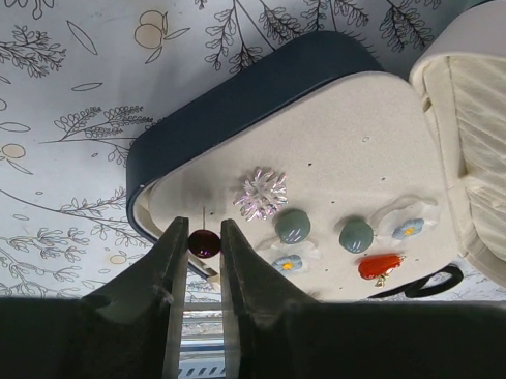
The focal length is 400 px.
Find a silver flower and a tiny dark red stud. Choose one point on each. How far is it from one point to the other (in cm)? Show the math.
Silver flower: at (263, 199), depth ≈ 14.7 cm
Tiny dark red stud: at (203, 240), depth ≈ 14.0 cm
Offset in the image plane ≈ 2.6 cm
Depth offset = 14.7 − 14.0 = 0.7 cm
Total distance = √(offset in the image plane² + depth offset²) = √(2.6² + 0.7²) = 2.7 cm
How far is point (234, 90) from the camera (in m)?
0.14
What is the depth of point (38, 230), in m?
0.20
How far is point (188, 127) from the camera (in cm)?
14.5
